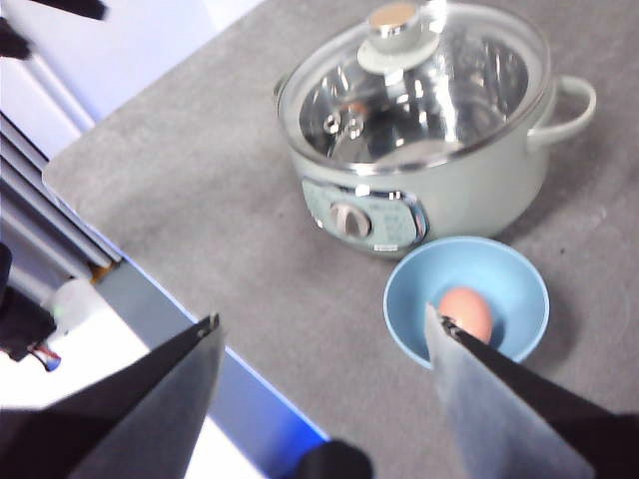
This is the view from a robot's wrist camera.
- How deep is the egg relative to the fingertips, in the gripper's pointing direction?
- Around 193 mm.
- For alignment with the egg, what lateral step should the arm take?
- 109 mm to the right.
